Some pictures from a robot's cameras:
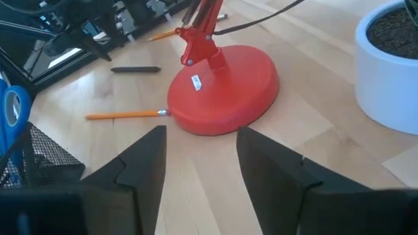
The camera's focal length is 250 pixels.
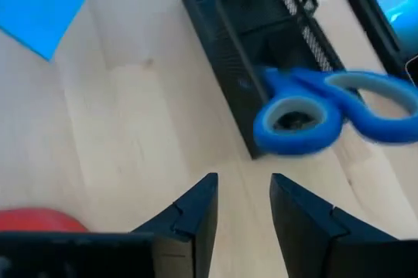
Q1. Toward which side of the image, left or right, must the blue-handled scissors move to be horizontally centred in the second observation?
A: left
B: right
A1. A

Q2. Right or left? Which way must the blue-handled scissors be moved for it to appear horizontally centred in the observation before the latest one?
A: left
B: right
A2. B

